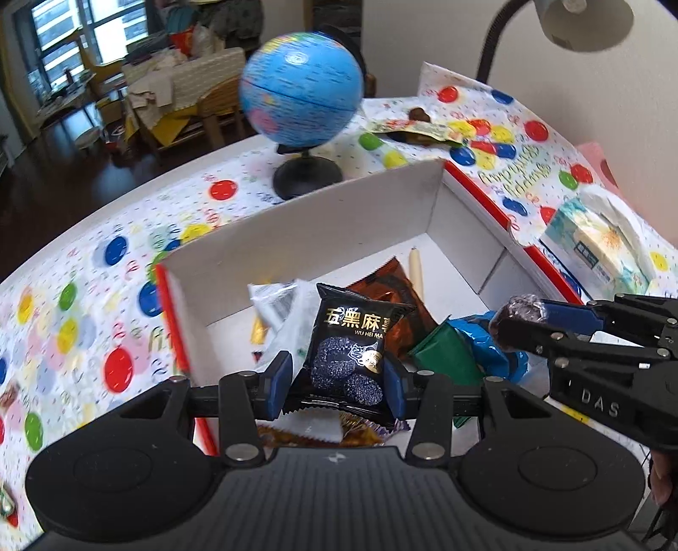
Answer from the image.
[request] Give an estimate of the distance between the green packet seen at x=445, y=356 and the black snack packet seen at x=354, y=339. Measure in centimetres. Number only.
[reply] 14.6
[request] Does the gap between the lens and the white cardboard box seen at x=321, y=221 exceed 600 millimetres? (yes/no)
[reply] No.
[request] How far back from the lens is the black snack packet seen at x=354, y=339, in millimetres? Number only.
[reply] 141
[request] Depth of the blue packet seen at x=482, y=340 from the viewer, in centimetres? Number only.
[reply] 24.8
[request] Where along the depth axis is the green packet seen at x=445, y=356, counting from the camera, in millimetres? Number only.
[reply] 254
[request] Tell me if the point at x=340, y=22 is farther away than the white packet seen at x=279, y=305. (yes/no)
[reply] Yes.
